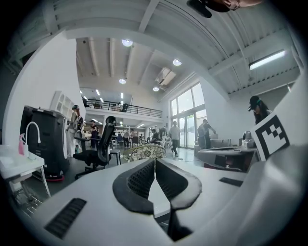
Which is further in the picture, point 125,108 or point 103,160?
point 125,108

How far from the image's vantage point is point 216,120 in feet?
8.898

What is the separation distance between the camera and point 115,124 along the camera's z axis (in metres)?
1.237

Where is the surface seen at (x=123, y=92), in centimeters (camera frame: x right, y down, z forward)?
(-260.7, -255.5, 561.9)

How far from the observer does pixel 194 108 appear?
428.9 centimetres

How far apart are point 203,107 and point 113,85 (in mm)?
6804

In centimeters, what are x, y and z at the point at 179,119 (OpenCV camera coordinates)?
(199.2, -28.8, 550.0)

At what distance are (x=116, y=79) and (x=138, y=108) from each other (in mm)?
3192

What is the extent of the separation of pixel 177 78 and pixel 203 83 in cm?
224.3

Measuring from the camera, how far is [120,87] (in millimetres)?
5481

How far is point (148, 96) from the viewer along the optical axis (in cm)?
662.5

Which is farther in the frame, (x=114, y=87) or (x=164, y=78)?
(x=114, y=87)

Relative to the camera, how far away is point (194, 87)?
4378 mm

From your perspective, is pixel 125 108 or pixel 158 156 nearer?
pixel 158 156

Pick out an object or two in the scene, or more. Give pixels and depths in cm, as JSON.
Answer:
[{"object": "office chair", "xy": [98, 147], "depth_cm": 89.1}]

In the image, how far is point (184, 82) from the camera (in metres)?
4.575

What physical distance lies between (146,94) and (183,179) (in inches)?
278.36

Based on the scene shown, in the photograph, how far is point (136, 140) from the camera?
13.486ft
